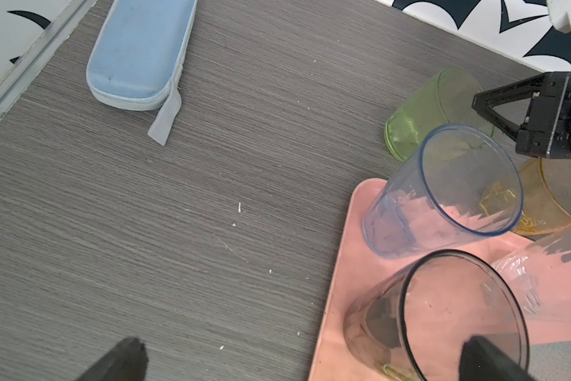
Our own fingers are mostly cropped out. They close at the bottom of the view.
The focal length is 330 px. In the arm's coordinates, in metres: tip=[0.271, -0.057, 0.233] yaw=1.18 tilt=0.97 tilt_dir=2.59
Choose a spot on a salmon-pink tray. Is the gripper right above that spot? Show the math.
Salmon-pink tray: at (342, 380)
Spot straight below the gripper: (239, 357)
Offset right in the picture ≈ 0.093 m
Offset up in the picture ≈ -0.018 m
Picture right, in the arm's axes = (cos(yaw), sin(yaw)) = (cos(1.18), sin(1.18)) = (0.381, 0.925)
Picture up, in the arm's axes = (-sin(yaw), cos(yaw)) = (-0.925, 0.381)
Move = offset right * picture right + offset up * picture up = 0.093 * (0.381, 0.925) + (-0.018) * (-0.925, 0.381) = (0.052, 0.079) m
Target = tip + move = (0.271, -0.057) + (0.052, 0.079) = (0.323, 0.022) m
Length of the move = sqrt(0.052^2 + 0.079^2) = 0.095 m
Lined up (within 0.02 m)? 0.095 >= 0.02, so no
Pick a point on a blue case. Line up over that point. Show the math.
Blue case: at (136, 60)
Spot straight below the gripper: (239, 357)
Offset right in the picture ≈ -0.127 m
Offset up in the picture ≈ 0.250 m
Picture right, in the arm's axes = (cos(yaw), sin(yaw)) = (cos(1.18), sin(1.18)) = (0.381, 0.925)
Picture up, in the arm's axes = (-sin(yaw), cos(yaw)) = (-0.925, 0.381)
Move = offset right * picture right + offset up * picture up = -0.127 * (0.381, 0.925) + 0.250 * (-0.925, 0.381) = (-0.280, -0.022) m
Target = tip + move = (0.271, -0.057) + (-0.280, -0.022) = (-0.009, -0.079) m
Length of the move = sqrt((-0.280)^2 + (-0.022)^2) = 0.281 m
Lined up before the move (within 0.02 m)? 0.281 >= 0.02, so no
